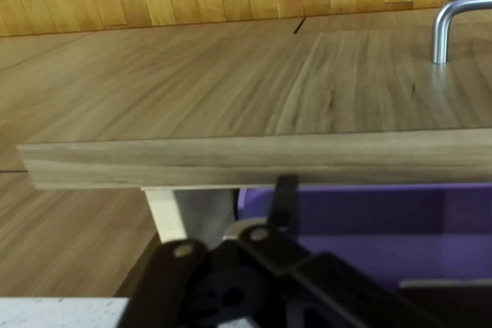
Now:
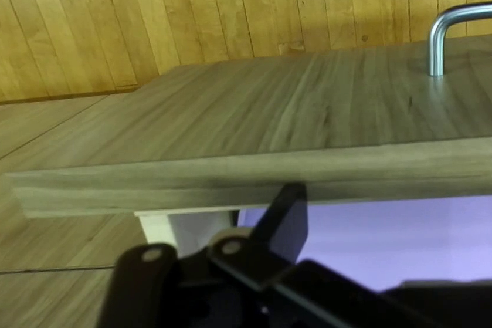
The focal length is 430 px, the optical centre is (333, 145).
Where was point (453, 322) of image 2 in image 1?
on the gripper
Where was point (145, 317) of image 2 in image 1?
on the gripper
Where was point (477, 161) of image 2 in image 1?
moved
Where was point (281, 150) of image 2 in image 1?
moved
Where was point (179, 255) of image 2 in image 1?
on the gripper
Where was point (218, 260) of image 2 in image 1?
on the gripper
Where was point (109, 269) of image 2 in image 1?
hidden
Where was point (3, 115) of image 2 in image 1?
out of view
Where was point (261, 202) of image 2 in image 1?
moved
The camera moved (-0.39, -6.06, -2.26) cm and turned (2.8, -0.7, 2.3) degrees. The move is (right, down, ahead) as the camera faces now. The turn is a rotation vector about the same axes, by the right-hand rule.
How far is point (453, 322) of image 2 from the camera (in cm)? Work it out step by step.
In image 1: it moves with the camera, so can't triangulate
Depth by eye ≈ 8.6 cm
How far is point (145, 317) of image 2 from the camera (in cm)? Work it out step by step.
In image 1: it moves with the camera, so can't triangulate
Depth by eye ≈ 8.5 cm
